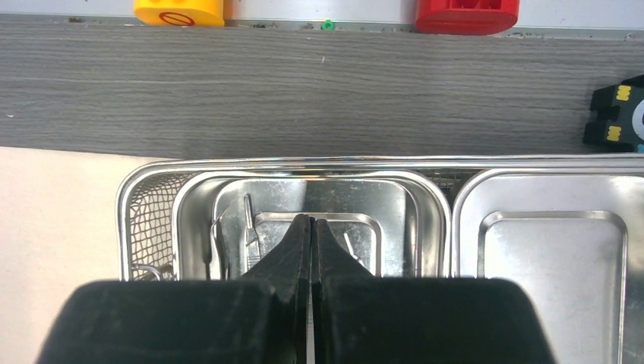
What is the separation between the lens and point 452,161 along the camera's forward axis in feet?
0.523

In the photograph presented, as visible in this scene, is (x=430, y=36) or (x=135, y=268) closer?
(x=135, y=268)

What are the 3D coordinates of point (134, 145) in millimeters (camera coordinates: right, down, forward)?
(-138, -30, 244)

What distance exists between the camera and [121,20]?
24.4 cm

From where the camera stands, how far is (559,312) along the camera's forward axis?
0.725 ft

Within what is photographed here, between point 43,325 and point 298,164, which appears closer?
point 298,164

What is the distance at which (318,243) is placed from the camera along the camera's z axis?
0.108 meters

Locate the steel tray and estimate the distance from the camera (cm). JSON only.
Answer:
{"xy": [303, 162], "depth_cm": 16.6}

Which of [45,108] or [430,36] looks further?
[45,108]

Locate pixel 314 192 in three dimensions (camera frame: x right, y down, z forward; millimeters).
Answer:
(-2, 5, 229)

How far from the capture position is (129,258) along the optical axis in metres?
0.174

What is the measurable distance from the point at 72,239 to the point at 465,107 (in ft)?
1.012

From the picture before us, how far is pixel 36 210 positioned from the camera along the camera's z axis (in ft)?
0.830

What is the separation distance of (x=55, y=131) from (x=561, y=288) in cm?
38.3

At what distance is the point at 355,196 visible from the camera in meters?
0.226

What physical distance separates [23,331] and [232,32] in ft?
0.943

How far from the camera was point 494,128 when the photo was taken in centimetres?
22.4
